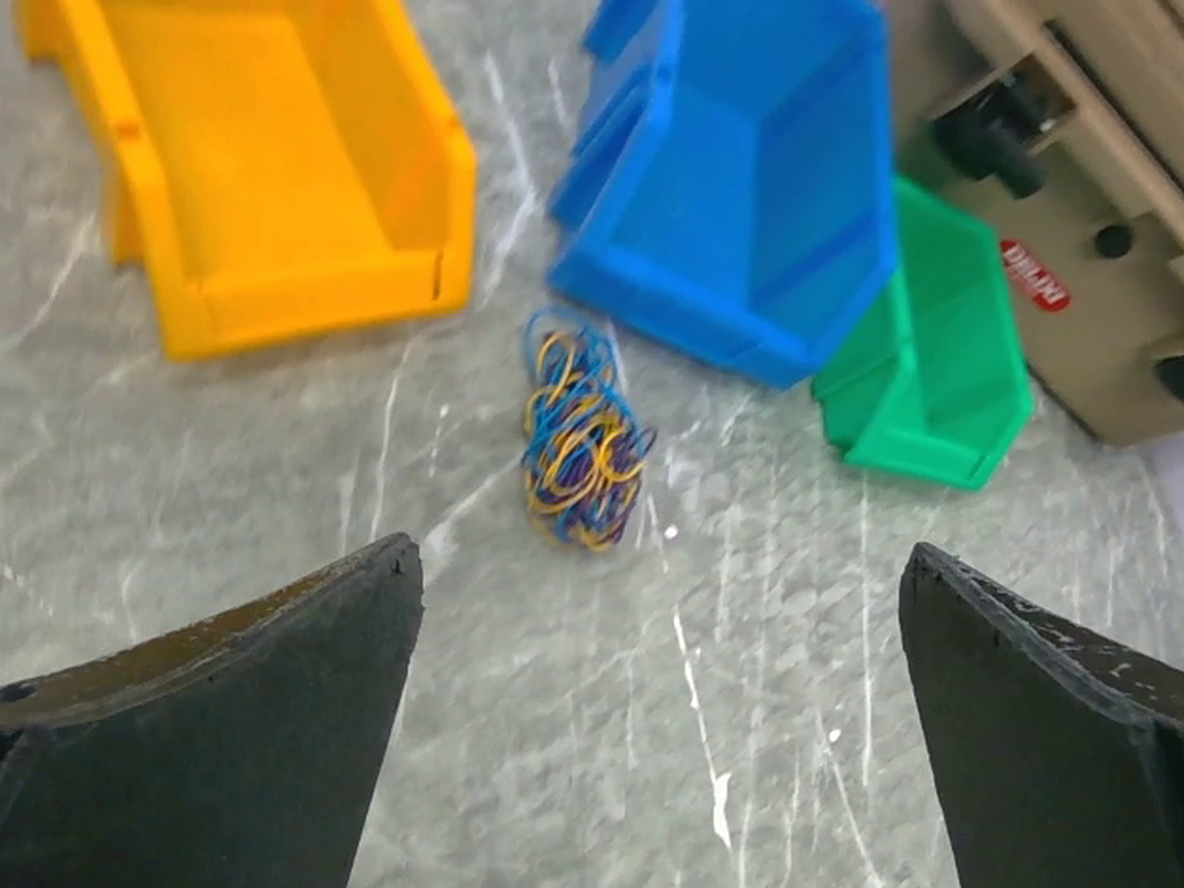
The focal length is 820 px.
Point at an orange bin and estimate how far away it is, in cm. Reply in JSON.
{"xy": [269, 112], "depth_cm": 36.1}
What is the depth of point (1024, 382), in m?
0.521
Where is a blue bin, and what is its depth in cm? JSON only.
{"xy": [726, 193], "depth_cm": 52.8}
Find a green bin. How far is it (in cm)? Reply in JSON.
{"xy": [952, 363], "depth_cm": 56.6}
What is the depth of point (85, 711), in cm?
7.0
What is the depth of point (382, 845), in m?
0.297
